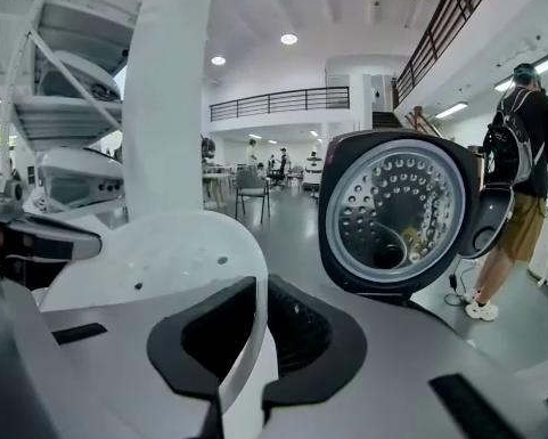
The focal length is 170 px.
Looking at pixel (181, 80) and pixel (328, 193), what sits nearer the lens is pixel (328, 193).
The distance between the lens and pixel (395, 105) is 4.00m.
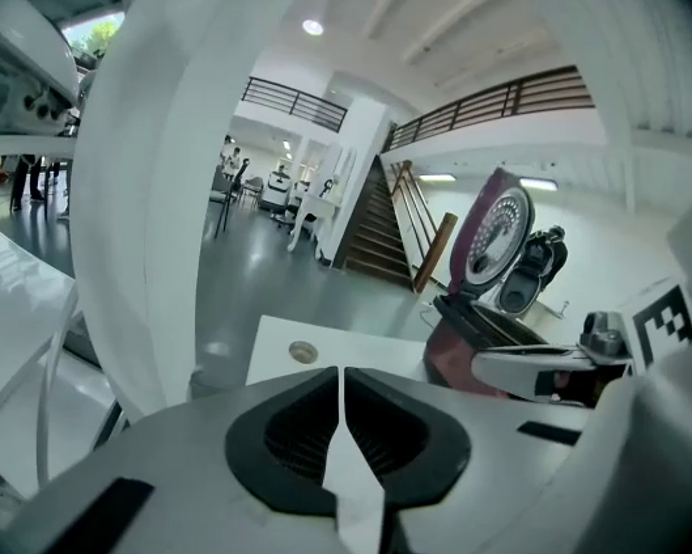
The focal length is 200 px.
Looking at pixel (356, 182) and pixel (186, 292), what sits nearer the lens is pixel (186, 292).
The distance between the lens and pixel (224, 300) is 1.28m.
